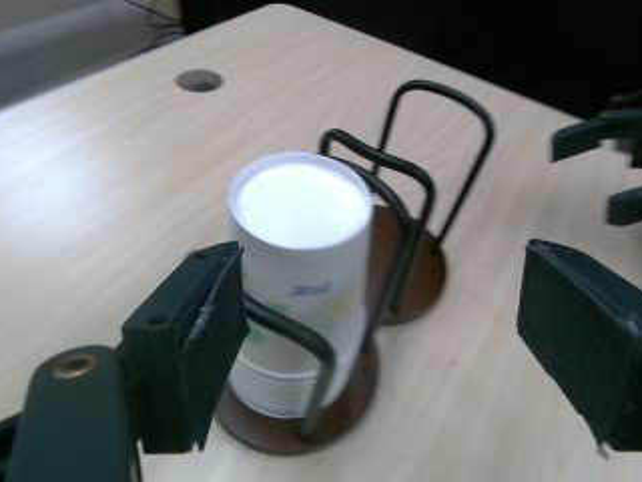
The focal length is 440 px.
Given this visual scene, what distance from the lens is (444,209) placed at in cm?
37.8

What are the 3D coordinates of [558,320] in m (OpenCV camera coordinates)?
(0.048, 0.016, 0.084)

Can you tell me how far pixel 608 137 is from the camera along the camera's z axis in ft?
1.038

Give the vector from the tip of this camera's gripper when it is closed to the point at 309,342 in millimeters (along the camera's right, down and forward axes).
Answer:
(-19, 27, 31)

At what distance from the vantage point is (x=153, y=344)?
6.6cm

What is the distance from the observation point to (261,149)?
1.337ft

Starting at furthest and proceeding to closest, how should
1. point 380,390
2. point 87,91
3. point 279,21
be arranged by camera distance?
point 279,21 > point 87,91 > point 380,390

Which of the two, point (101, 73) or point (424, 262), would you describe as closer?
point (424, 262)

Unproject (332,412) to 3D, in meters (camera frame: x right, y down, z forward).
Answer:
(0.006, 0.096, 0.242)

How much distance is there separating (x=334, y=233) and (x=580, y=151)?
0.255 metres

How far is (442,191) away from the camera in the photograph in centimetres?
39.4

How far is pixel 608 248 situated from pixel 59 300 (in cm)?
42.9

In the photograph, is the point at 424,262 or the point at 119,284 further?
the point at 424,262

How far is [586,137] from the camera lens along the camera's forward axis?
0.312 m

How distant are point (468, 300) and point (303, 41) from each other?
41.4 cm

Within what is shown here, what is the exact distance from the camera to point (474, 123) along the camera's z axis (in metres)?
0.478

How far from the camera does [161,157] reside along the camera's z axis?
38.6 cm

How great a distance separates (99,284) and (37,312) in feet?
0.124

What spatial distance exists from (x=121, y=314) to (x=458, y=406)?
0.219 metres

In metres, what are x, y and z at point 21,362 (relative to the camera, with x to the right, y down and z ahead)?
(-0.172, 0.070, 0.255)

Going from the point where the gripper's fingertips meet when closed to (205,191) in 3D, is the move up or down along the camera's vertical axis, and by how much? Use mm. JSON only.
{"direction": "up", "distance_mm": 47}

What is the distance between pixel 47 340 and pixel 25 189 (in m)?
0.143

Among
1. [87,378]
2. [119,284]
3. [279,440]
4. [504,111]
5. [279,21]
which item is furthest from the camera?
[279,21]

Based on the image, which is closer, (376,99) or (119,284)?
(119,284)

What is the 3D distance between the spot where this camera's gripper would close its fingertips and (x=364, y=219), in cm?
5.7

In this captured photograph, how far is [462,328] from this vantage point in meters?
0.299

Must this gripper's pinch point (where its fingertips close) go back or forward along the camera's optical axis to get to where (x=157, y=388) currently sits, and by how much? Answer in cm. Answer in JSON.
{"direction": "back", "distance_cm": 4.4}
